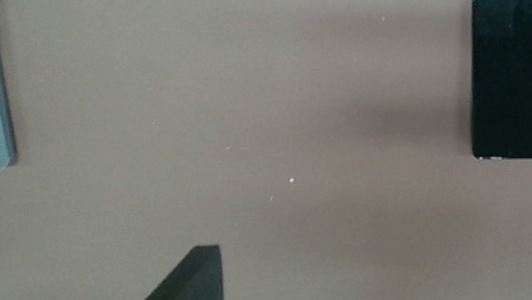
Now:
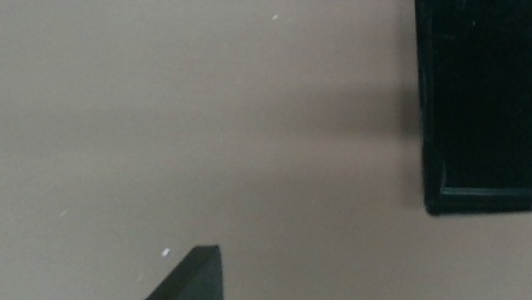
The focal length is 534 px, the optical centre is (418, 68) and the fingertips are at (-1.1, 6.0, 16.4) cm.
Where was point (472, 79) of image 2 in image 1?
[507, 64]
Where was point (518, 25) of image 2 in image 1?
out of view
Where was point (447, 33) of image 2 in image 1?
[490, 33]
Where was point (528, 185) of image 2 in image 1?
out of view
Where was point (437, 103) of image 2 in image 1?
[483, 80]
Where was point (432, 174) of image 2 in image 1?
[477, 130]
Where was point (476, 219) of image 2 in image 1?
[507, 162]
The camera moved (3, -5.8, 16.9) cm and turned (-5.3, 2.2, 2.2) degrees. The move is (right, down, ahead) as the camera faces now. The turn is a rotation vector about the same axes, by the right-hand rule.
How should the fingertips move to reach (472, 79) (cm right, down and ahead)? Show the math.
Match in image 1: (507, 64)
Lens distortion: small
Without the rotation = (507, 64) rotated by (5.3, -2.2, -2.2) degrees = (485, 12)
Disparity in y = 12 − 79 = -67 px
Pixels from centre = 12 − 68 = -56 px
Depth = (focal length × move down − pixels from centre × move ahead) ÷ disparity = (534 × (-5.8) − (-56) × 16.9) ÷ (-67) = (-3097.2 − (-946.4)) ÷ (-67) = -2150.8 ÷ (-67) = 32.1 cm
Right of the camera = (x − centre x) × depth ÷ focal length = (472 − 418) × 32.1 ÷ 534 = 3.2 cm
Down from the camera = (y − centre y) × depth ÷ focal length = (79 − 68) × 32.1 ÷ 534 = 0.7 cm
Offset = (right, down, depth) − fingertips = (3.2, 0.7, 32.1) − (-1.1, 6.0, 16.4) = (4.3, -5.3, 15.7) cm
Would closing now pinch that exact spot? no
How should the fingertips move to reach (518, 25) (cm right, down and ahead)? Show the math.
Match in image 1: out of view, so can't triangulate
Depth by eye ≈ 30.5 cm
Right of the camera = (x − centre x) × depth ÷ focal length = (518 − 418) × 30.5 ÷ 534 = 5.7 cm
Down from the camera = (y − centre y) × depth ÷ focal length = (25 − 68) × 30.5 ÷ 534 = -2.5 cm
Offset = (right, down, depth) − fingertips = (5.7, -2.5, 30.5) − (-1.1, 6.0, 16.4) = (6.8, -8.5, 14.1) cm
Would closing now pinch that exact spot? no
